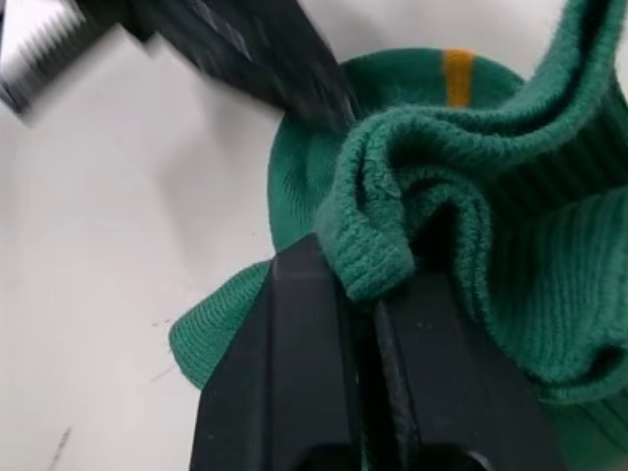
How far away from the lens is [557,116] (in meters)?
0.08

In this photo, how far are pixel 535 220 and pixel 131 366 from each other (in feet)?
0.43

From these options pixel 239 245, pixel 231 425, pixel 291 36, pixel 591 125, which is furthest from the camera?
pixel 239 245

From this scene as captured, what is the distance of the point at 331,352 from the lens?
6.6cm

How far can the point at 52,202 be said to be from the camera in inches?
10.06

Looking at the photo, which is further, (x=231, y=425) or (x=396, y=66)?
(x=396, y=66)

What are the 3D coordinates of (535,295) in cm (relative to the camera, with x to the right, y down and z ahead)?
(3.0, 0.8, 8.9)

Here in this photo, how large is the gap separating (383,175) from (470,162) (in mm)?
12

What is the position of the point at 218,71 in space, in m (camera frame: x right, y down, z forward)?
(-0.023, -0.039, 0.149)

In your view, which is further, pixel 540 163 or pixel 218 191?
pixel 218 191

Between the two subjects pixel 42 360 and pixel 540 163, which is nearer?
pixel 540 163

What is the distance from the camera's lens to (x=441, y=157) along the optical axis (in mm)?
78

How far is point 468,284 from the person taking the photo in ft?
0.26

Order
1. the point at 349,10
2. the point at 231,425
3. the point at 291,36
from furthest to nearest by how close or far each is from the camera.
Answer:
the point at 349,10
the point at 291,36
the point at 231,425

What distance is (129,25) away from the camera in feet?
0.59

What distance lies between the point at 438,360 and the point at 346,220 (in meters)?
0.02

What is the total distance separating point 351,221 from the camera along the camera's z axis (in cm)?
7.4

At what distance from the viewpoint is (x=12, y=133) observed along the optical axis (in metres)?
0.31

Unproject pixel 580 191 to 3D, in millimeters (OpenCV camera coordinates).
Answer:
(40, -7, 95)

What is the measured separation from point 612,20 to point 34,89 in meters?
0.15

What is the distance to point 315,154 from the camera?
0.537 feet

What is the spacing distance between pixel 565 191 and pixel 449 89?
71mm
